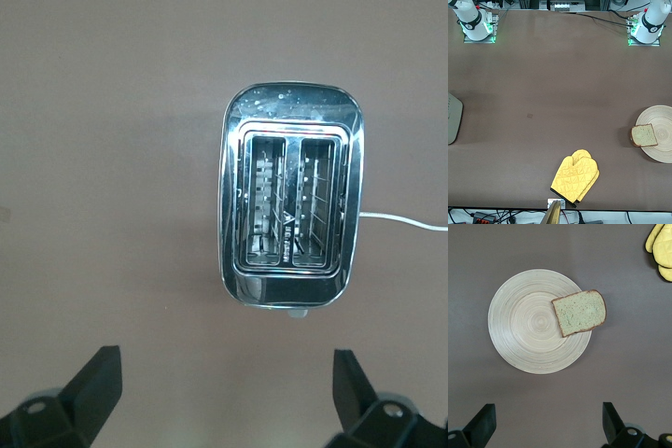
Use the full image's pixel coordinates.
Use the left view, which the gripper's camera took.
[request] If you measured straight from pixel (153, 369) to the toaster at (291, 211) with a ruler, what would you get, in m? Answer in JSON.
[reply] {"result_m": 0.406}
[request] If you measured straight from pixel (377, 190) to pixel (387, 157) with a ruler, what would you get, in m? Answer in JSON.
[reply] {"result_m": 0.054}
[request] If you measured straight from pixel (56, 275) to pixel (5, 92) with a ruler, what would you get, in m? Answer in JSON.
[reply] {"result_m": 0.293}
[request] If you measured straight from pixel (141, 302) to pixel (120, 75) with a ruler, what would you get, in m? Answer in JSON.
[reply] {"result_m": 0.360}
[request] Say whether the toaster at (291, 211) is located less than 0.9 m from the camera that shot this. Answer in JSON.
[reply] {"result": true}
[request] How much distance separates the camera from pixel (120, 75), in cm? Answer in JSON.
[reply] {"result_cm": 55.6}
